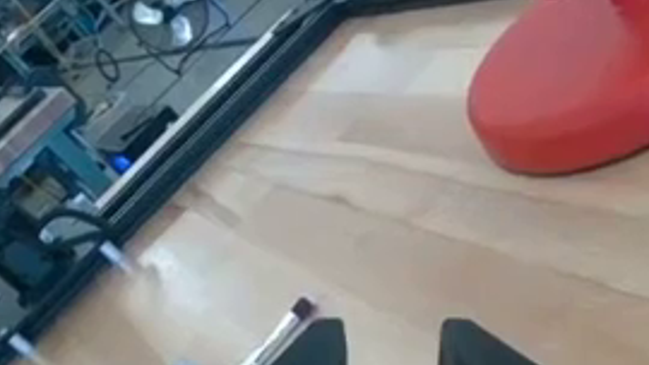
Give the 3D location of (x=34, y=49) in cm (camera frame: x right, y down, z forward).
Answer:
(-163.5, -74.7, 447.9)

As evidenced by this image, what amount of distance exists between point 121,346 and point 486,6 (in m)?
0.35

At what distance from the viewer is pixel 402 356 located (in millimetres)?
336

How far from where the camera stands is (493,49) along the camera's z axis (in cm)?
43.7

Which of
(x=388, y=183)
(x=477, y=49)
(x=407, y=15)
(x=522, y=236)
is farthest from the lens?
(x=407, y=15)

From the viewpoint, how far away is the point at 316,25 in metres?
0.76

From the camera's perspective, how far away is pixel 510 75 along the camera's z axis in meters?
0.40

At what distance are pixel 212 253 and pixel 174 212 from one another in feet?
0.42

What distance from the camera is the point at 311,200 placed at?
1.693 ft

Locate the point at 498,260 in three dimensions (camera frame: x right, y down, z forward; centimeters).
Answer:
(7.7, 3.5, 34.4)

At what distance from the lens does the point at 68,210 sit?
717 millimetres

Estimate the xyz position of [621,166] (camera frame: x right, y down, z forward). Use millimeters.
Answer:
(128, -6, 339)

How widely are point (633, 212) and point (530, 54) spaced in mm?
124

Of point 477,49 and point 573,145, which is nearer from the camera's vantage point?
point 573,145

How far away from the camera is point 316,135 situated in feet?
1.95

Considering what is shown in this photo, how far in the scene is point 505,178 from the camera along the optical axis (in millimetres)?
387

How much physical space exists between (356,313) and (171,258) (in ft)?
0.83

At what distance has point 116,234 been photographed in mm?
695

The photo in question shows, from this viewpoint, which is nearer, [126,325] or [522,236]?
[522,236]

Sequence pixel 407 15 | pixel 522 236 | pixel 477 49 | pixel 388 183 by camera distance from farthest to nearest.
pixel 407 15 > pixel 477 49 > pixel 388 183 > pixel 522 236

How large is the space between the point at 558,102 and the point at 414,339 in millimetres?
126

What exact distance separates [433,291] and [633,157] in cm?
10.4

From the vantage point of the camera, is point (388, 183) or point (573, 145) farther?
point (388, 183)
